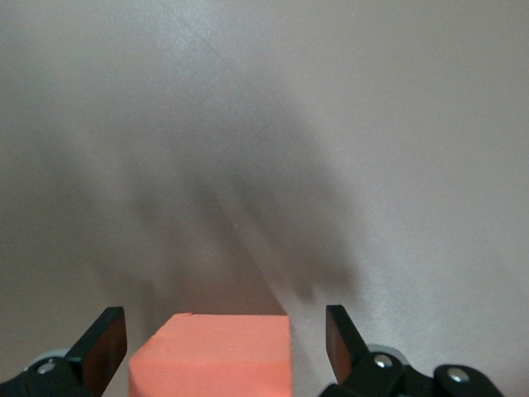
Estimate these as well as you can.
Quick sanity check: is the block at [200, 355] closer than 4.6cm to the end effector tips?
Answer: yes
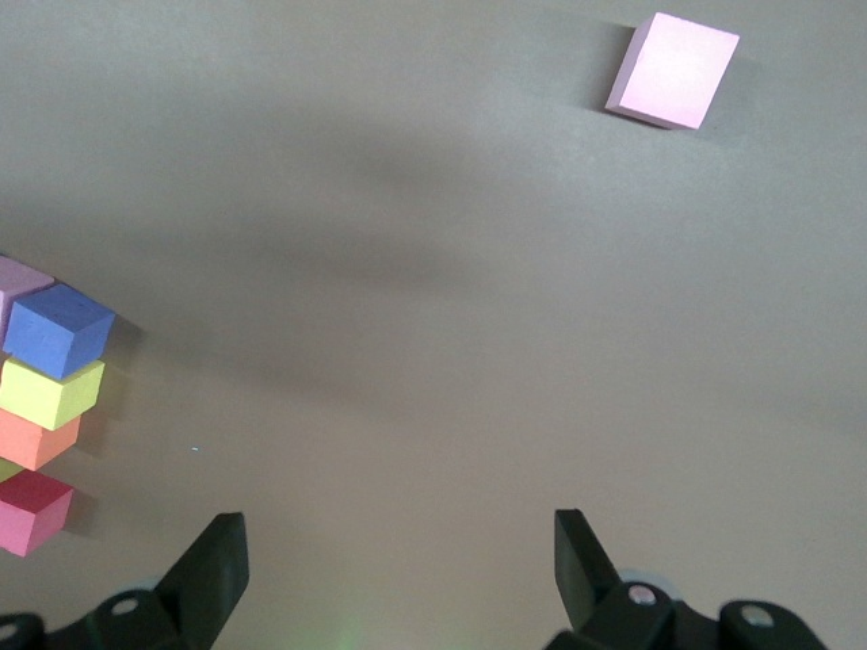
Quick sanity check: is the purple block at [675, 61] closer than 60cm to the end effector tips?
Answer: yes
